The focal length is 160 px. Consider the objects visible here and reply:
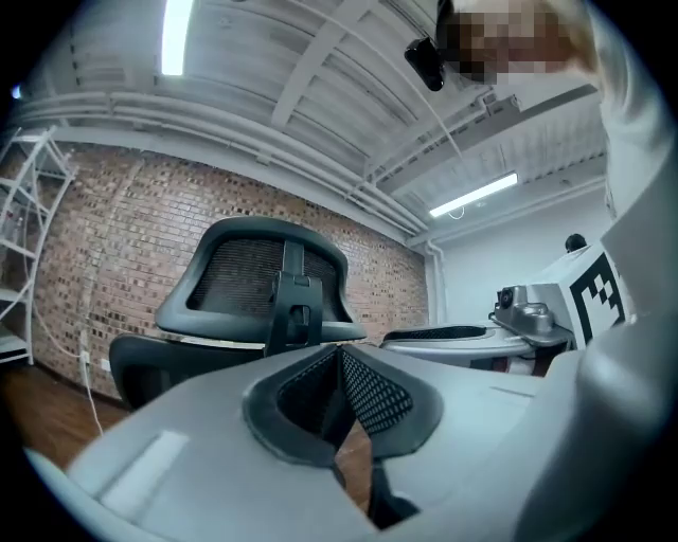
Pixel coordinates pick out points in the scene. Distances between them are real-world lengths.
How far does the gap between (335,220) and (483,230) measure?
2.716m

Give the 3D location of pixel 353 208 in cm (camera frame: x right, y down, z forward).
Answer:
(21.7, -90.8, 228.1)

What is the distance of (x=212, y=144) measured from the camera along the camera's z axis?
119.0 centimetres

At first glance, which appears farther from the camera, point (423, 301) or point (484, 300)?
point (423, 301)

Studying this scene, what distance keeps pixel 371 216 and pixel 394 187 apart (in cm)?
60.9

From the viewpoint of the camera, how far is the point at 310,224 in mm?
1793

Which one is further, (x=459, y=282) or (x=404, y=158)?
(x=459, y=282)

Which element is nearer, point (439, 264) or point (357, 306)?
point (357, 306)

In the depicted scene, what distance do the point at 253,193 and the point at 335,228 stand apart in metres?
1.037

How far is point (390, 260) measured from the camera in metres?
2.568

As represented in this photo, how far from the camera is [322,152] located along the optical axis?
5.673 ft

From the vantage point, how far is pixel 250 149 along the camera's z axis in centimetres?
123.6

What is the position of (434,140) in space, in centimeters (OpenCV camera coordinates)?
(92.0, -123.5, 114.0)

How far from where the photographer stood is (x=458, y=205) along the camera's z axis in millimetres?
1694

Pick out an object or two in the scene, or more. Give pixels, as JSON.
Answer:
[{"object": "chair", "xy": [265, 281]}]

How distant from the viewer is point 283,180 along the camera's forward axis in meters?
1.675

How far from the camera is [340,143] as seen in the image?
160.2cm

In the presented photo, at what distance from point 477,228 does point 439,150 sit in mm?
1434
